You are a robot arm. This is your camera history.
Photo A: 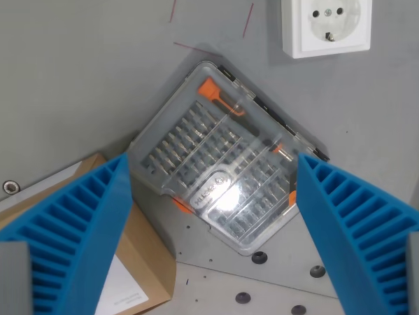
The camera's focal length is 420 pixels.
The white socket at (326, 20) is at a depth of 13.5 inches.
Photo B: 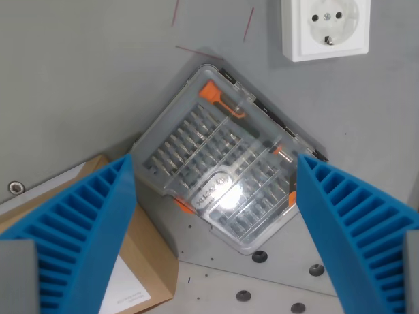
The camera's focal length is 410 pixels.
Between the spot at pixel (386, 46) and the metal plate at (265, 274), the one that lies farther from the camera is the metal plate at (265, 274).
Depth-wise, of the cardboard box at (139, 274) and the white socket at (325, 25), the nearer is the white socket.
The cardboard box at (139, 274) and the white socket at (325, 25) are 11.2 inches apart.
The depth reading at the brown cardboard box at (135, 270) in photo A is 16.0 inches.
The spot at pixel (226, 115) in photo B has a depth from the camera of 15.3 inches.
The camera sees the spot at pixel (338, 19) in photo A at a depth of 13.4 inches.
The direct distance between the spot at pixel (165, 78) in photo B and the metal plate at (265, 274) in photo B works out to 10.1 inches.
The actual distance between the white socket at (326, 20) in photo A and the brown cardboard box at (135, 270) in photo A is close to 11.0 inches.
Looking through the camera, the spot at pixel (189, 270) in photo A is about 19.1 inches away.
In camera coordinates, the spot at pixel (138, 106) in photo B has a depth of 15.8 inches.
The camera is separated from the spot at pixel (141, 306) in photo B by 16.9 inches.
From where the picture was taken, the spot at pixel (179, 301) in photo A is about 19.9 inches away.
